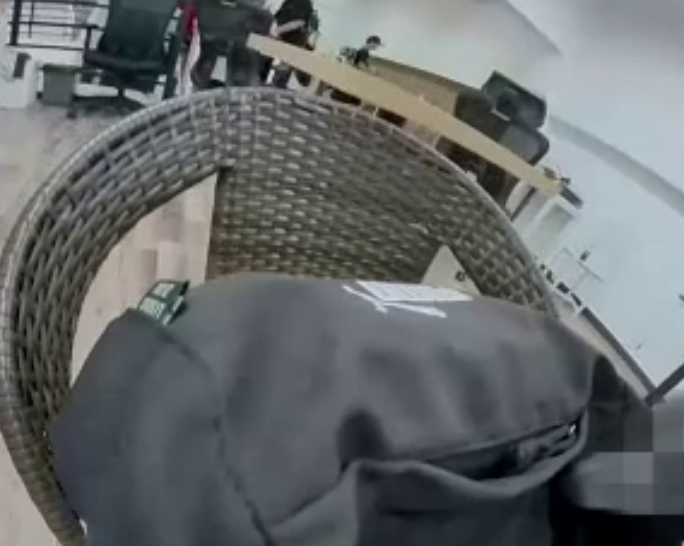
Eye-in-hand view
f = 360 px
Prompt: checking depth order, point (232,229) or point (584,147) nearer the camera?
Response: Point (232,229).

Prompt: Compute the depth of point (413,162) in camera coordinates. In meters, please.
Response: 0.461 m.

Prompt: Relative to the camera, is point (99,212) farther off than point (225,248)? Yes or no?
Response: No.

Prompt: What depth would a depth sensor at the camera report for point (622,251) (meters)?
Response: 3.358 m.

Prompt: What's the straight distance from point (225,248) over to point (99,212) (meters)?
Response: 0.148 m.

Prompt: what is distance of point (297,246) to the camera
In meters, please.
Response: 0.437 m.

